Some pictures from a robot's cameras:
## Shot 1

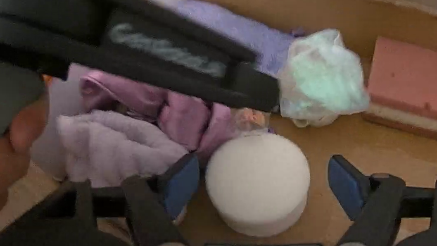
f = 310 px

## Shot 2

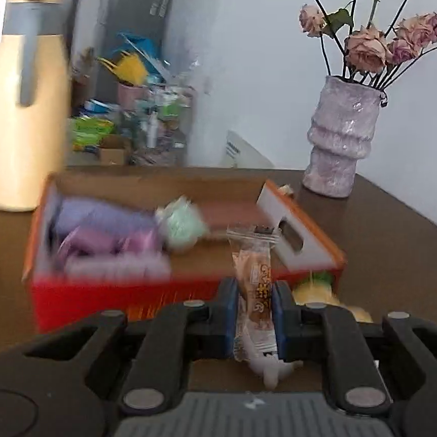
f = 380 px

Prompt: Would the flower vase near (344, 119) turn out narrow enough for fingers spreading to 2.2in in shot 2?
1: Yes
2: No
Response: 2: No

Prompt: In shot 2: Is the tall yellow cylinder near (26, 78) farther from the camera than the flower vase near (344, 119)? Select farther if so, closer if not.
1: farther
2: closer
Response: 2: closer

